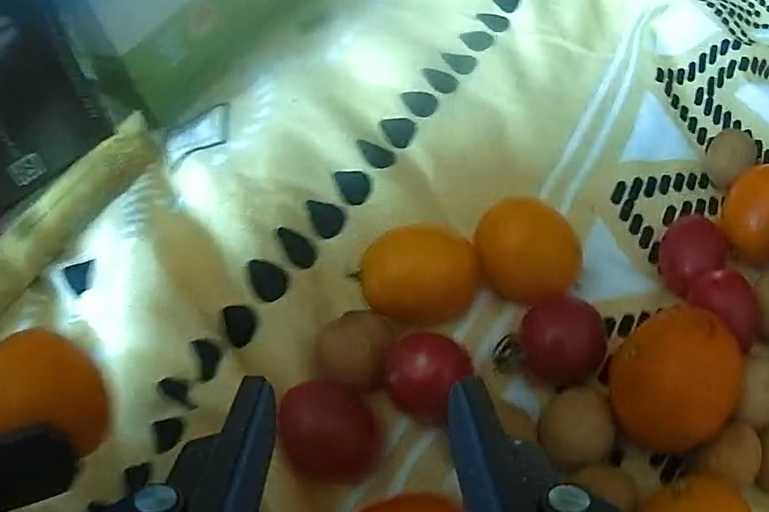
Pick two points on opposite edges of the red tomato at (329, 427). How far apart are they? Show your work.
Real size: about 2.8 cm
Edges: (327, 481), (332, 382)
Apparent size = sqrt((332 - 327)^2 + (481 - 382)^2) = 99 px
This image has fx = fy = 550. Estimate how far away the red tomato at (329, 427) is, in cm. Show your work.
Depth = focal length * real size / apparent size = 550 * 2.8 / 99 = 15.6 cm
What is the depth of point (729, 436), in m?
0.116
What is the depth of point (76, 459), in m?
0.104
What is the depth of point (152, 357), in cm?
17.8
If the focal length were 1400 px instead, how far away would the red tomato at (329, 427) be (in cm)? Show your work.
Depth = focal length * real size / apparent size = 1400 * 2.8 / 99 = 39.6 cm
